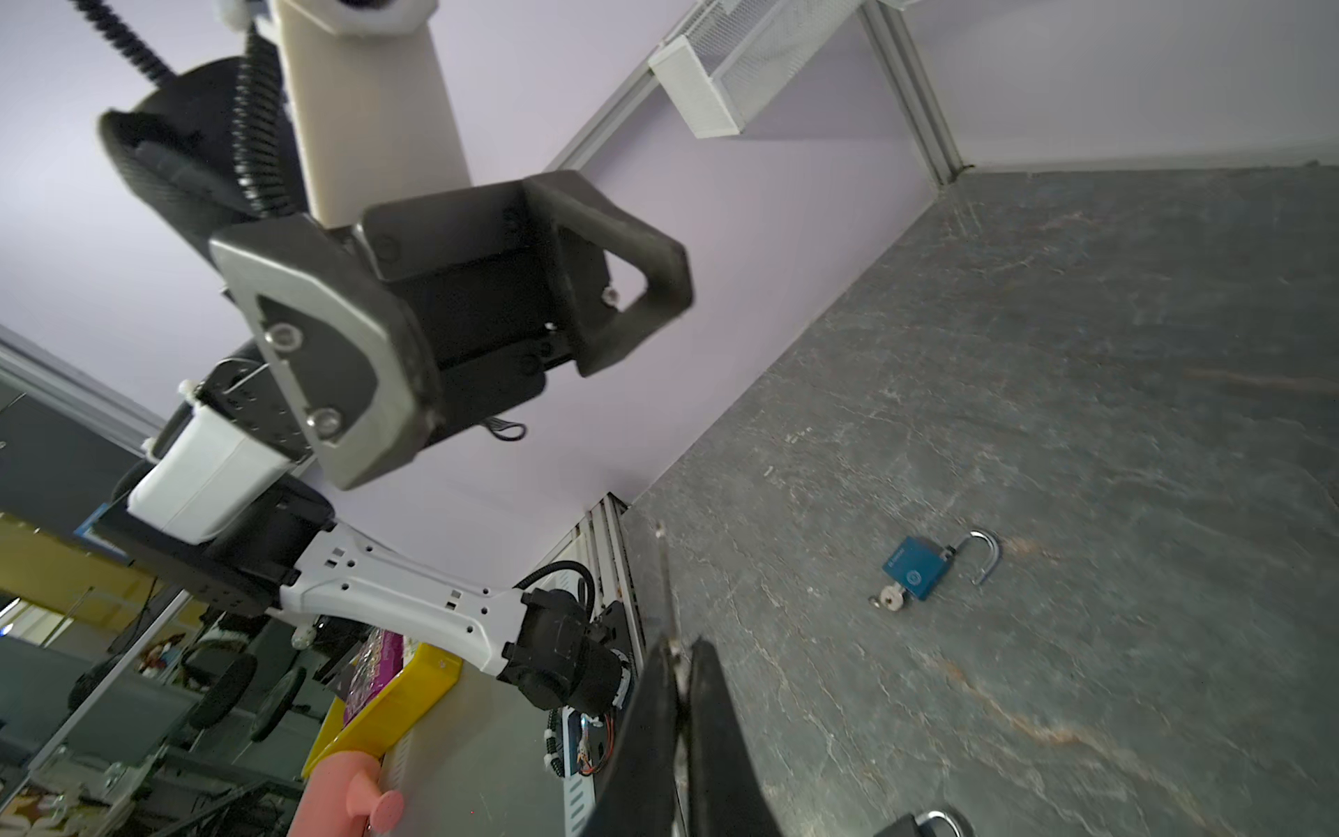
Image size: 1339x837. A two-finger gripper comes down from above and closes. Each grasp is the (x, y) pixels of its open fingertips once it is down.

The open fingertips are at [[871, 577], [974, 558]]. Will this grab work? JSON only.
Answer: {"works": false, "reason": "slips"}

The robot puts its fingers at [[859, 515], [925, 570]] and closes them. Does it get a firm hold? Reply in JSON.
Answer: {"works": false, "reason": "finger_hits_object"}

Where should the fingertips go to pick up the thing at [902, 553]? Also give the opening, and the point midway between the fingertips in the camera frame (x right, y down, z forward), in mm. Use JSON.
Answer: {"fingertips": [[879, 545], [952, 615]], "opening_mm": 80, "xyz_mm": [191, 133, 383]}

